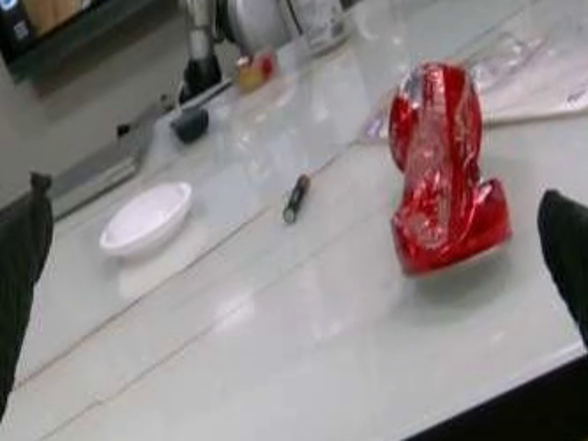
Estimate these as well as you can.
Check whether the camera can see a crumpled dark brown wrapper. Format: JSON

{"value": false}

Find a red wrapper. Give the pixel, then the depth in cm. Format: JSON

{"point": [444, 168], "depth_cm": 30.4}

Compare the depth of pixel column 541, row 369 and pixel column 491, row 233; which is closer to the camera? Format: JSON

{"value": "pixel column 541, row 369"}

Checking: how far is pixel column 535, row 37 from my camera right now (cm)? Format: JSON

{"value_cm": 48.0}

